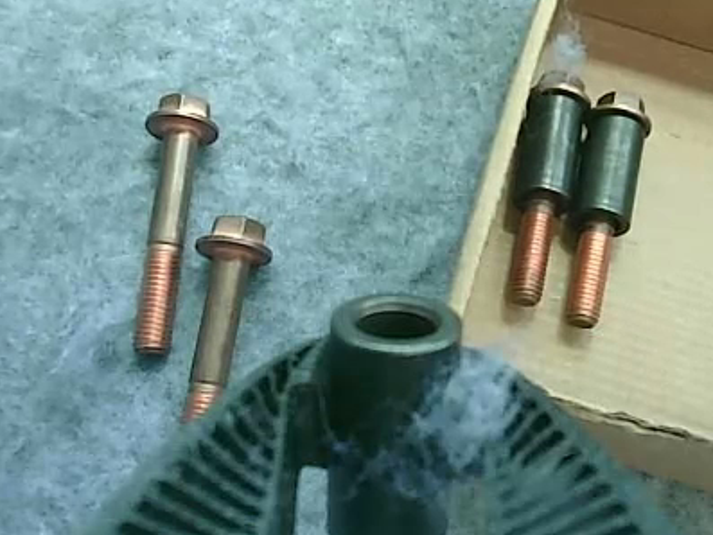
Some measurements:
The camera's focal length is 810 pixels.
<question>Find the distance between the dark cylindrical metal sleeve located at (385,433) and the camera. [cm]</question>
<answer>Depth: 11.0 centimetres.</answer>
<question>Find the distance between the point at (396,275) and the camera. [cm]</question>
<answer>Depth: 23.6 centimetres.</answer>
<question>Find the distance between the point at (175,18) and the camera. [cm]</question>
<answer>Depth: 26.8 centimetres.</answer>
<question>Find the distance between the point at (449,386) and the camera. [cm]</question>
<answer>Depth: 10.9 centimetres.</answer>
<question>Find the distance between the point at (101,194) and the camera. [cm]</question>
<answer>Depth: 24.2 centimetres.</answer>
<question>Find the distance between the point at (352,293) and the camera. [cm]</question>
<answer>Depth: 23.4 centimetres.</answer>
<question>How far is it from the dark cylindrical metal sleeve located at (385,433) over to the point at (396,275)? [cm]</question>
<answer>It comes to 12.8 centimetres.</answer>
